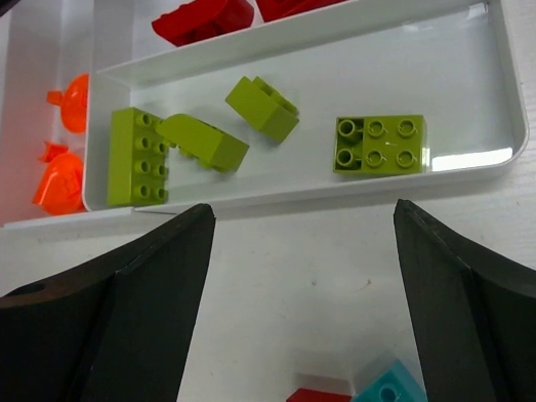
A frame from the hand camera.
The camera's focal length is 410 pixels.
**Question:** Would the lime green brick at (138,151) be cut away before the middle if you cropped the photo bit by bit from its left side?
**Answer:** Yes.

**Question:** I want a half-size crop that excludes the lime green brick at (138,151). Which half do I discard, left or right?
**Answer:** Left.

